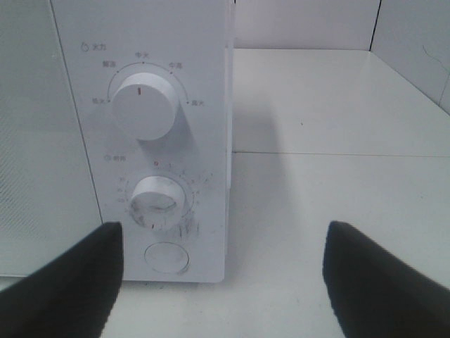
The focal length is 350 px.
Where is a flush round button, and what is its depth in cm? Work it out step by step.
Position in the image: (166, 257)
Endpoints: (145, 257), (188, 257)
Span in the image = 188 - 145 = 43 px
Actual span ≈ 3.5 cm
Distance = focal length × actual span / span in the image = 350 × 3.5 / 43 = 28.5 cm
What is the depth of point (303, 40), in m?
1.004
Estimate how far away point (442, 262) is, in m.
0.347
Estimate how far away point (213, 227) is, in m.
0.268
